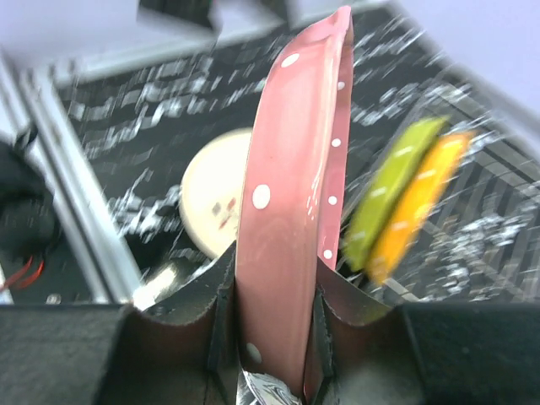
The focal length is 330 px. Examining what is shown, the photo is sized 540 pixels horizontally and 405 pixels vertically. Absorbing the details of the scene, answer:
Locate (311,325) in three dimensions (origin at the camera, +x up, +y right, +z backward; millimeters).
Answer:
(-32, 10, -88)

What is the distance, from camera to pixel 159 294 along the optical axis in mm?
386

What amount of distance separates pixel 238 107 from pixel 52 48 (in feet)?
1.022

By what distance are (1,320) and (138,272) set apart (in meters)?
0.389

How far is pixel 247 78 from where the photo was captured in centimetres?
55.9

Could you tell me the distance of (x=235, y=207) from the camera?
445 millimetres

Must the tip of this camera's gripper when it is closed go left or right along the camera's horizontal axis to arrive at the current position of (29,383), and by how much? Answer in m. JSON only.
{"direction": "left", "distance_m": 0.020}

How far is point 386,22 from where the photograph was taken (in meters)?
0.710

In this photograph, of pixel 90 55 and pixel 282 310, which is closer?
pixel 282 310

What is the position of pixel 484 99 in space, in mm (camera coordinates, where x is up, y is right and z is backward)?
(214, 423, -653)

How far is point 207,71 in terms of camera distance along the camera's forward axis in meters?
0.547

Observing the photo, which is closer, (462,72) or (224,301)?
(224,301)

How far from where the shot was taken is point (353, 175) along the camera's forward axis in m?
0.516

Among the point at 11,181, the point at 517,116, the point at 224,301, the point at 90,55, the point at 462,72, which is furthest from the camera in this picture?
the point at 462,72

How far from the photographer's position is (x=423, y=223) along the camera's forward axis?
1.656ft

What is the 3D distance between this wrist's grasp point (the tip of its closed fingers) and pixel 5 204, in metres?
0.258

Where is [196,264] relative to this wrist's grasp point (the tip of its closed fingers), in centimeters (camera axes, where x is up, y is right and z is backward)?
(-5.3, -9.4, -26.0)

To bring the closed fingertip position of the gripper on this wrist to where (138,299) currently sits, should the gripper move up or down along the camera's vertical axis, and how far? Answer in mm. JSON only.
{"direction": "down", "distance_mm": 89}

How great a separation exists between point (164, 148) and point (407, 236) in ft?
1.122

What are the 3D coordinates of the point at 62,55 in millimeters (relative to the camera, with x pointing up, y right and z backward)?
(238, -333, -515)

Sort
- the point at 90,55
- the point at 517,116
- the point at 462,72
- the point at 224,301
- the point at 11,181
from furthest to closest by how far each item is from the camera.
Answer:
1. the point at 462,72
2. the point at 517,116
3. the point at 90,55
4. the point at 11,181
5. the point at 224,301

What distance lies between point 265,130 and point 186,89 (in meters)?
0.472

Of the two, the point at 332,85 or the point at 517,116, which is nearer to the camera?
the point at 332,85

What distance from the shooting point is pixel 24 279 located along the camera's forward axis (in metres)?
0.361

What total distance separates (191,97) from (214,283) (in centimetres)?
47.9

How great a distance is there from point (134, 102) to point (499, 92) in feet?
2.160

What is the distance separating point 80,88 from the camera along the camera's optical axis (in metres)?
0.485
